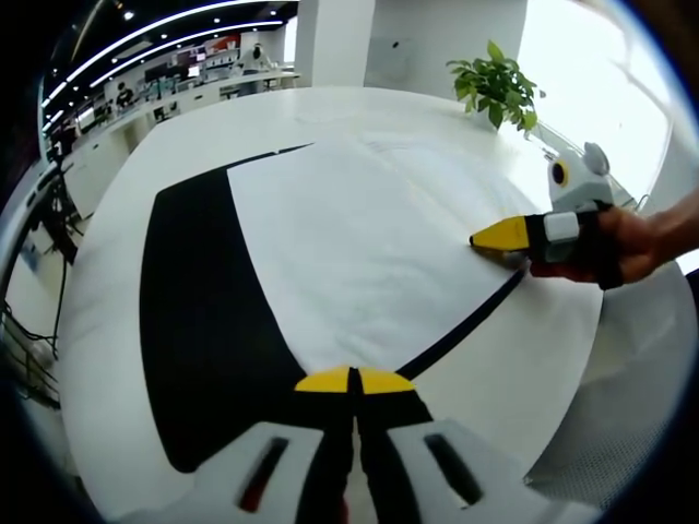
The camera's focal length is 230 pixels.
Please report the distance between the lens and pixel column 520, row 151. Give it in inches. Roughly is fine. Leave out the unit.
22
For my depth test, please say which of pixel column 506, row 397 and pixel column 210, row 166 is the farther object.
pixel column 210, row 166
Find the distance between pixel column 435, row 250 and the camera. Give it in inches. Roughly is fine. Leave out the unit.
7
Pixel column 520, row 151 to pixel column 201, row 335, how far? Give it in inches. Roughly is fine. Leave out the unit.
36
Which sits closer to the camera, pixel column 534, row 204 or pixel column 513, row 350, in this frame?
pixel column 513, row 350
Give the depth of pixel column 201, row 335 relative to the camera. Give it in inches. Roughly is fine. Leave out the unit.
5
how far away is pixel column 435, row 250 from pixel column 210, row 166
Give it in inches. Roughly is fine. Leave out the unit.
12
